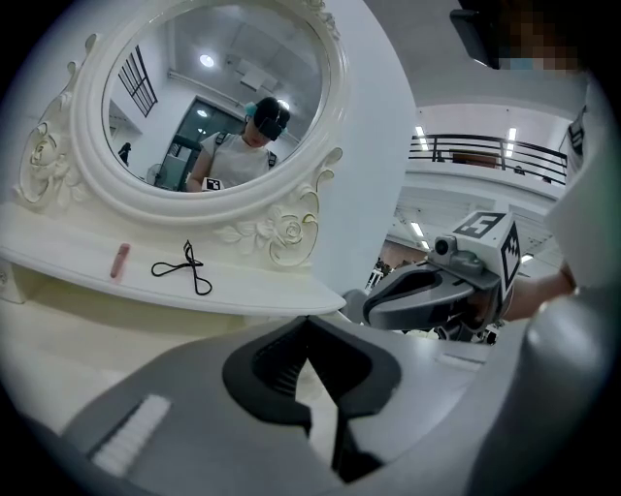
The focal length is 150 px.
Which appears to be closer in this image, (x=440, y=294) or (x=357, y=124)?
(x=440, y=294)

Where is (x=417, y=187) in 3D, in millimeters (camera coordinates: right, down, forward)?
(1978, -1066, 2194)

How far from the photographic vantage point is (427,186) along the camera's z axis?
2.043 meters

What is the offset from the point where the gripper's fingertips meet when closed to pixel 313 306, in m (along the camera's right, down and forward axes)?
(0.001, 0.049, 0.125)

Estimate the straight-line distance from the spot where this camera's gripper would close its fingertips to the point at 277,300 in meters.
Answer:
0.119

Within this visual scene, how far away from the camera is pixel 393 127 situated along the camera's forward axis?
492mm

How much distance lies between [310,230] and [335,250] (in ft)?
0.528

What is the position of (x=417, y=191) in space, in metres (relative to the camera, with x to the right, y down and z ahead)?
(2.123, -1.068, 2.369)

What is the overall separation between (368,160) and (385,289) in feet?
1.554

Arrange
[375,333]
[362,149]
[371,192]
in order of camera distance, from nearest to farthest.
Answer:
[375,333] → [362,149] → [371,192]

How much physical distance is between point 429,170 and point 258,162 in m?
2.964

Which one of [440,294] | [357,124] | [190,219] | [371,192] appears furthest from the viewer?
[371,192]

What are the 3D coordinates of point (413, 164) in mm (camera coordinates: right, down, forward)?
(1967, -1535, 2182)

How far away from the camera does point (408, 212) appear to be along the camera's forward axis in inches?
146.44

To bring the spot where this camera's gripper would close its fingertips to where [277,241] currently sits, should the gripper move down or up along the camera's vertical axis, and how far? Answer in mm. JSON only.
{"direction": "up", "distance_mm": 62}

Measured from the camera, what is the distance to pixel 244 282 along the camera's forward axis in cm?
22.2

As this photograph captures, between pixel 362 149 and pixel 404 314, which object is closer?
pixel 404 314

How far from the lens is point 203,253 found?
0.223 m

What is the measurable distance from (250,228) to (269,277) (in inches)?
4.04

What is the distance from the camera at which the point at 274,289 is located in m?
0.243

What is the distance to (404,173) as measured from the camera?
2.202 ft

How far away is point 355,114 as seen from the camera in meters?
0.337

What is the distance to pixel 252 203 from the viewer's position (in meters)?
0.238

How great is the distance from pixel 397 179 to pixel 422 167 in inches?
93.47

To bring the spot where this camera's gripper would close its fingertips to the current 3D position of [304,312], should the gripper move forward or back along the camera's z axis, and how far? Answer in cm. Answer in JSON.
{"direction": "forward", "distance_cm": 10.6}

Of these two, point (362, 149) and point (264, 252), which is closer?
point (264, 252)

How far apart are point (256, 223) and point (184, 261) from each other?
0.455 ft
